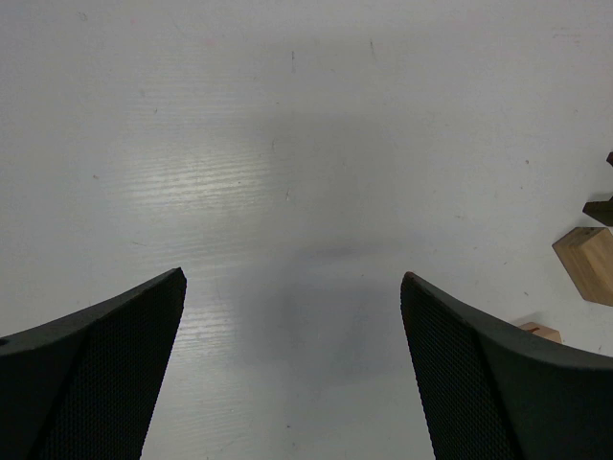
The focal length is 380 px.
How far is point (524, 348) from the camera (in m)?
0.07
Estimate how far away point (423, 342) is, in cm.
11.7
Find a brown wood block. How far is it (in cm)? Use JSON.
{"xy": [584, 251], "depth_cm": 29.4}
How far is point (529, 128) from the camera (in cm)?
31.6
